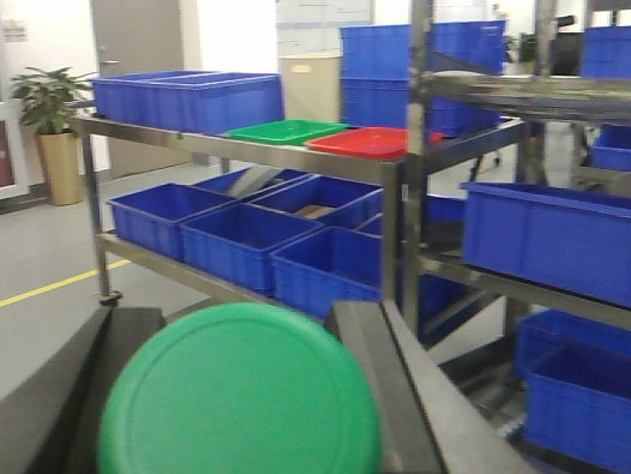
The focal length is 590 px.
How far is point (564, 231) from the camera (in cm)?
110.5
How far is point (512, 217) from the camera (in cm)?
117.5
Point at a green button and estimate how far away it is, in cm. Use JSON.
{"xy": [241, 424], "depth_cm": 7.0}
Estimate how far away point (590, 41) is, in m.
1.377
